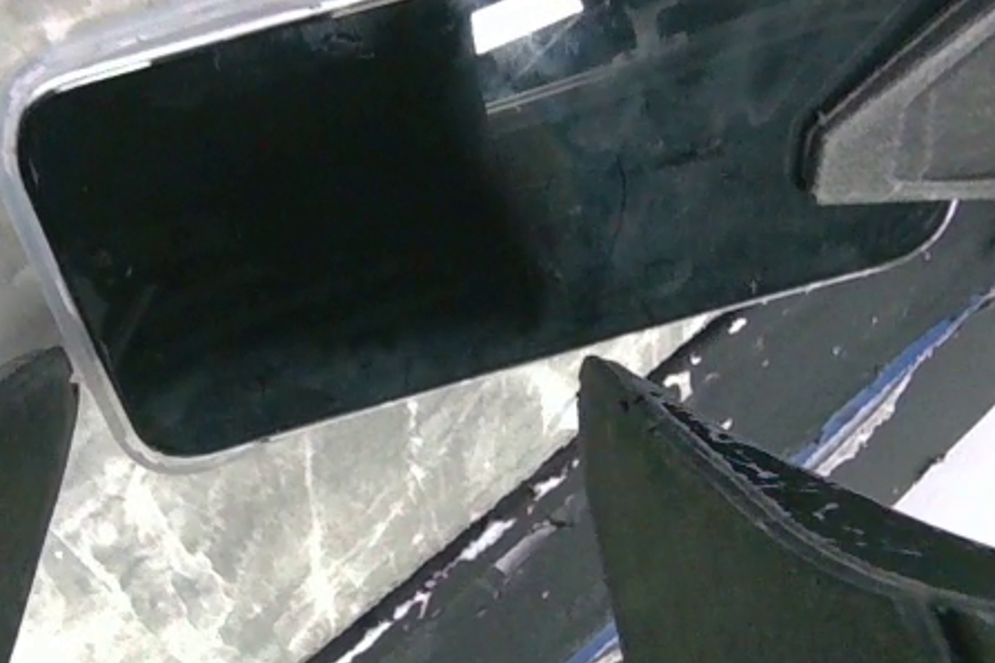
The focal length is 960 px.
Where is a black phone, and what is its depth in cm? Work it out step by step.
Location: (450, 179)
Edge pixels: (68, 289), (882, 59)
Size in pixels = sqrt((882 - 68)**2 + (289 - 59)**2) = 846 px
Actual size ~ 13.0 cm
Depth = focal length * actual size / size in pixels = 960 * 13.0 / 846 = 14.8 cm
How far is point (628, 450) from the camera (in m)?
0.120
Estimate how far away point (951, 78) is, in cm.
14.4
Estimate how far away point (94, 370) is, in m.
0.148
